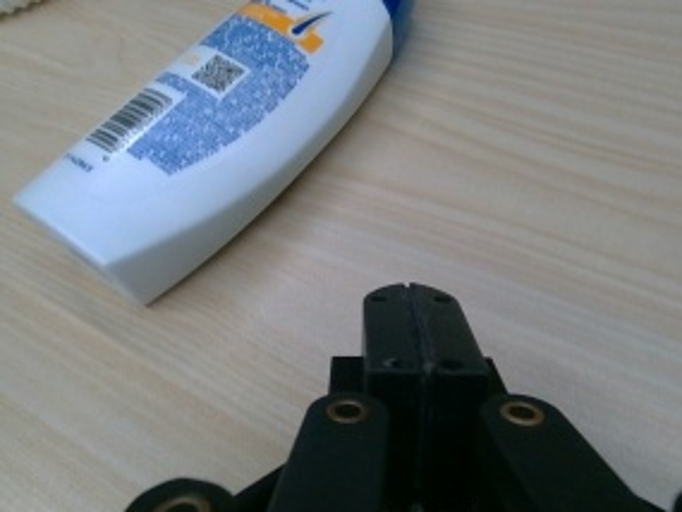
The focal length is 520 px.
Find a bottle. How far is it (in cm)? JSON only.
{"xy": [180, 168], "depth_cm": 15.2}
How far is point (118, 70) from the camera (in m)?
0.227
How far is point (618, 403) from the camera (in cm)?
13.8
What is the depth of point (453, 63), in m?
0.208
